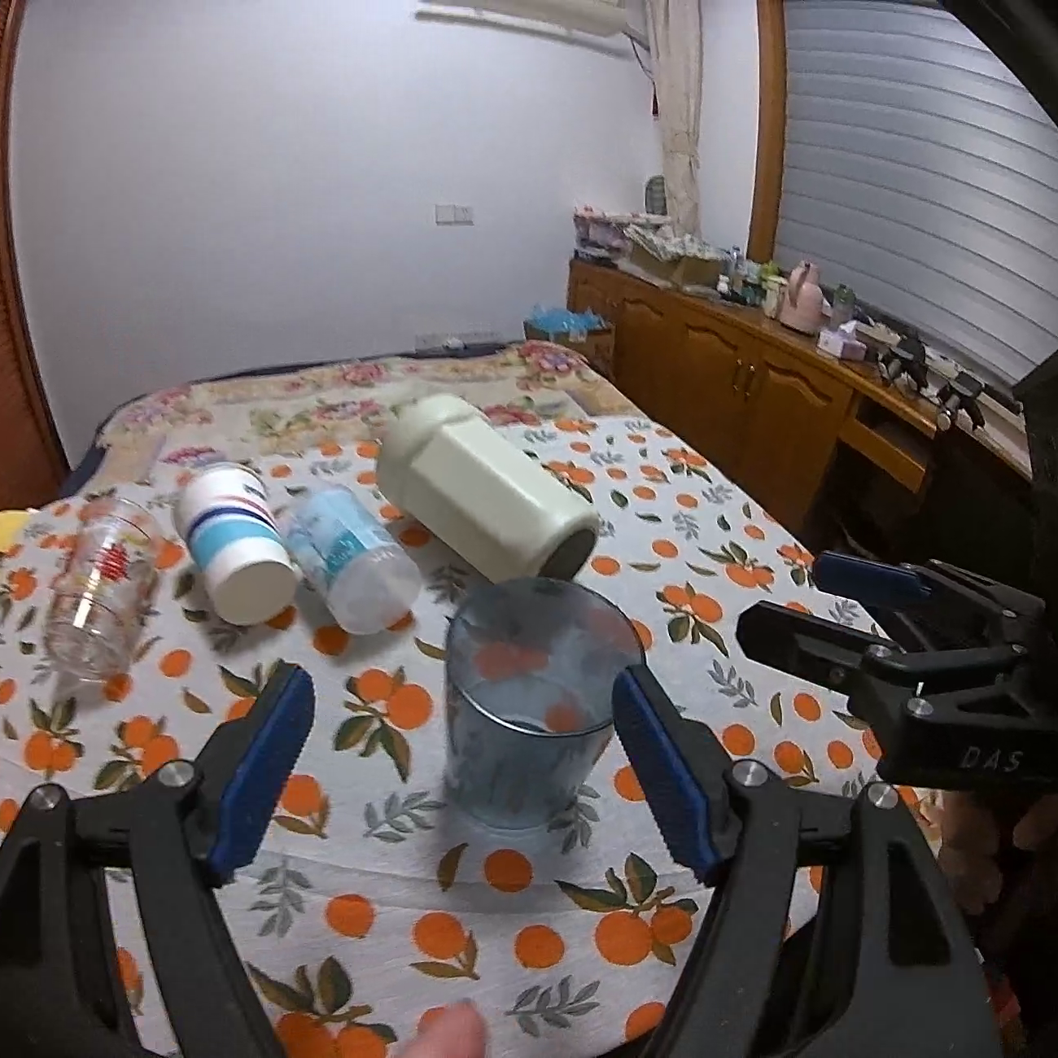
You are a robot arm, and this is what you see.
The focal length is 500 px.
Prompt: If the image were flipped top-to-bottom, would the translucent blue-grey cup at x=535, y=701 lie to the left or right of the pale blue plastic cup at x=351, y=562?
Response: right

Prompt: If two balls were rolled at equal speed straight from the camera, one to the translucent blue-grey cup at x=535, y=701 and one to the pale blue plastic cup at x=351, y=562, which object would be hit first, the translucent blue-grey cup at x=535, y=701 or the pale blue plastic cup at x=351, y=562?
Response: the translucent blue-grey cup

Prompt: Approaching the translucent blue-grey cup at x=535, y=701 to sweep it over to the white striped cup at x=233, y=542: come at it from the left or right, in camera terms?
Response: right

Prompt: Relative to the translucent blue-grey cup at x=535, y=701, does the white striped cup at x=233, y=542 belong to the foreground or the background of the shot?
Response: the background

